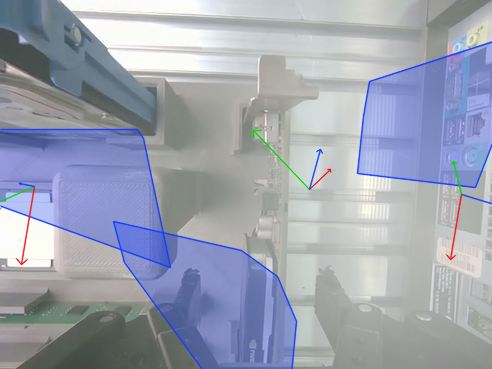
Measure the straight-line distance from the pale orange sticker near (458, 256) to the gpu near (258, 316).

That's roughly 13.5 cm.

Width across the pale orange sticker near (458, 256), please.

Maybe 1.7 cm.

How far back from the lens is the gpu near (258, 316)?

Roughly 14.2 cm.

